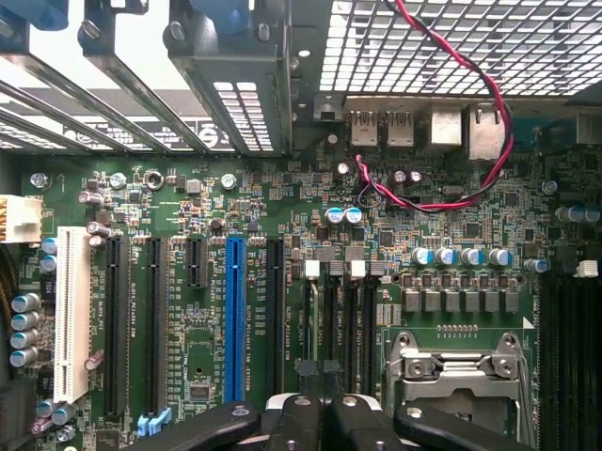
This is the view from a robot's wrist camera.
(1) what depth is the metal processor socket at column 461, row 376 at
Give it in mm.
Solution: The distance between the lens and the metal processor socket at column 461, row 376 is 187mm.
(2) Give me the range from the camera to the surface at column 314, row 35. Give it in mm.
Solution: The range from the camera to the surface at column 314, row 35 is 113mm.
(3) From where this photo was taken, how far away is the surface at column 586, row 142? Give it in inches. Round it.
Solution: From the lens, the surface at column 586, row 142 is about 7in away.
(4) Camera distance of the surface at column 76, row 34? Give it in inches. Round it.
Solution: From the lens, the surface at column 76, row 34 is about 3in away.
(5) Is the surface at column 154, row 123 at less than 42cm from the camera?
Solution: yes
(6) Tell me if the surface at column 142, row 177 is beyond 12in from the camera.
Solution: no
